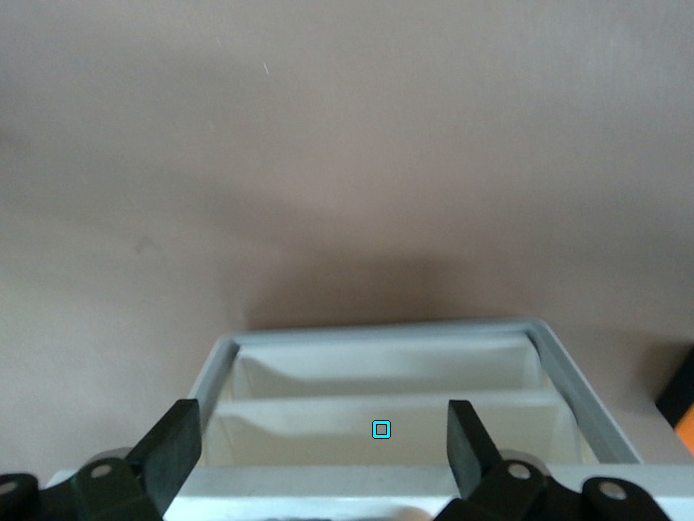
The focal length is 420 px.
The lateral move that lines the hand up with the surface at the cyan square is 3 cm right.
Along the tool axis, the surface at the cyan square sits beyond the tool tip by 14 cm.
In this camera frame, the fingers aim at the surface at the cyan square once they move down.
